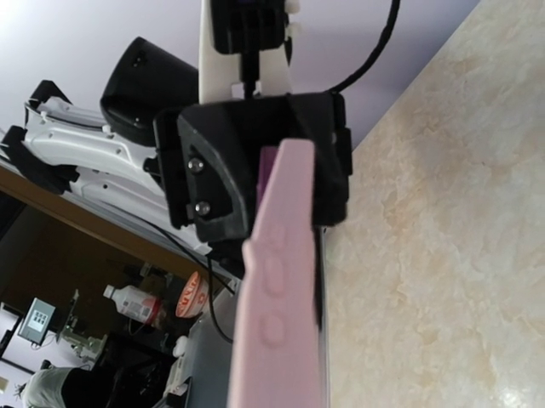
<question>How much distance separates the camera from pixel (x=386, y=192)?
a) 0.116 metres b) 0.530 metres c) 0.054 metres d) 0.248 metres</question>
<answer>b)</answer>
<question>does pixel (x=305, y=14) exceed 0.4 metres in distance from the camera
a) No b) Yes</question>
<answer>b)</answer>
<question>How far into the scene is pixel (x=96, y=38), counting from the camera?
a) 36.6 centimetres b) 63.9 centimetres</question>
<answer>b)</answer>
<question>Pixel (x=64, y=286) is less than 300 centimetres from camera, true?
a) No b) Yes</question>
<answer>a)</answer>
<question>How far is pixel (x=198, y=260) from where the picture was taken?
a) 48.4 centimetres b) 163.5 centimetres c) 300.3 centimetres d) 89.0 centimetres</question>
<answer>d)</answer>
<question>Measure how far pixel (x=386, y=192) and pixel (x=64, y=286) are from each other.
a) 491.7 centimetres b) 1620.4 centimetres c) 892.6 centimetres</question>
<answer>a)</answer>
